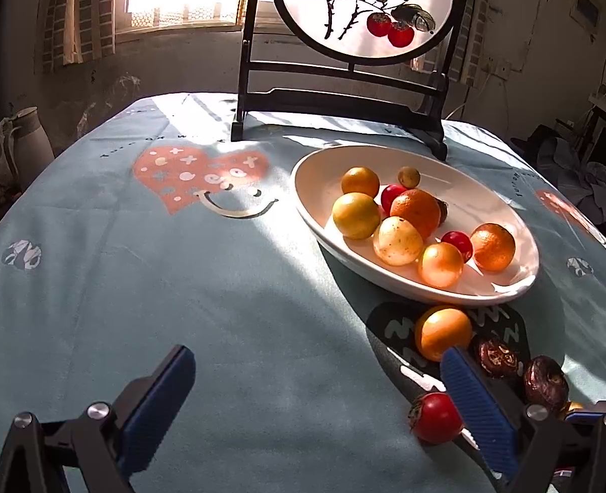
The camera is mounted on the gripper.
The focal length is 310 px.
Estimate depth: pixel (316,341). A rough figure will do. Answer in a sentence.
The distance between the camera and pixel (316,341) comes out to 18cm.
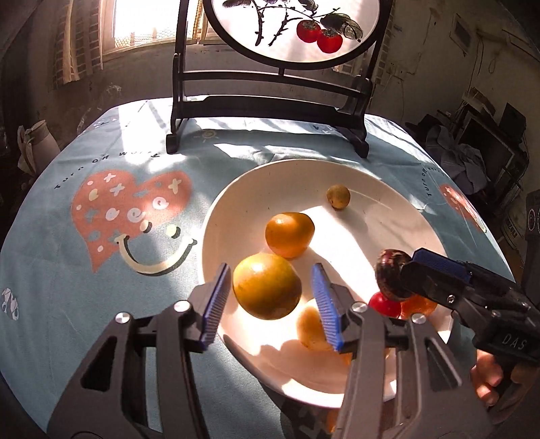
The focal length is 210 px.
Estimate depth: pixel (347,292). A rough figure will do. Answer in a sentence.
The distance between the camera and pixel (347,292) comes out to 9cm.
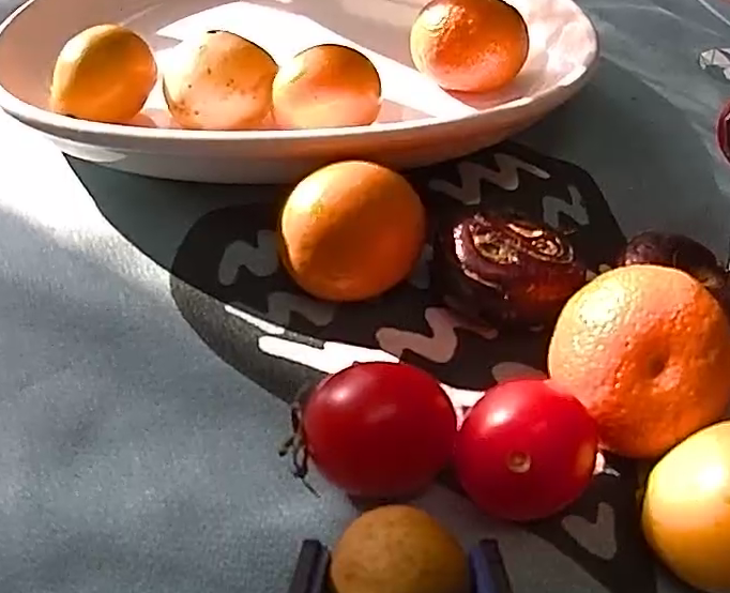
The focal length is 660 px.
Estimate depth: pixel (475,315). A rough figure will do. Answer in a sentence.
The distance between the camera and pixel (475,315) comes out to 17cm.
